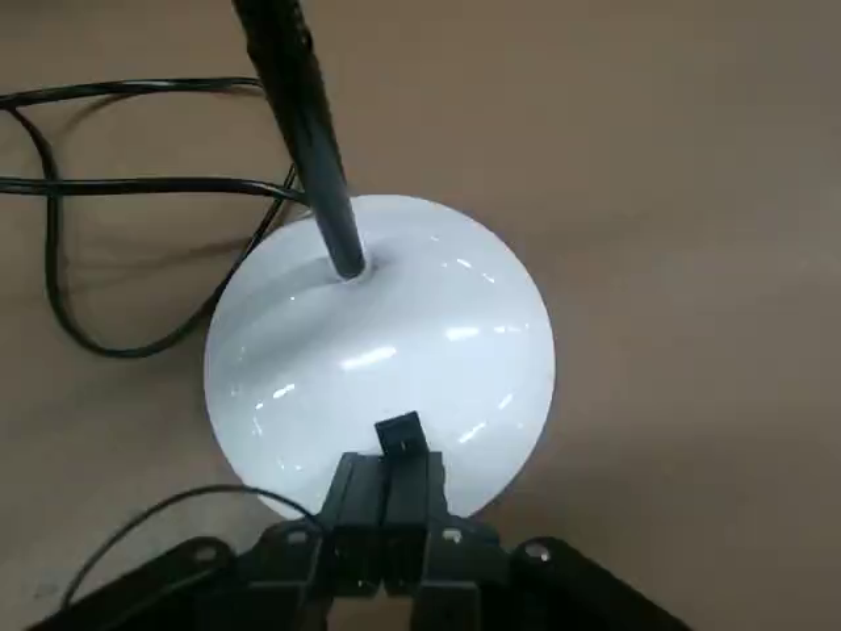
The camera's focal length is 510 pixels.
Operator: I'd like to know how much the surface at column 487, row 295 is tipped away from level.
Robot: 8°
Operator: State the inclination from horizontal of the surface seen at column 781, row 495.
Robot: 0°
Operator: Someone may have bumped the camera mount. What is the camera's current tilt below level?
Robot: 74°
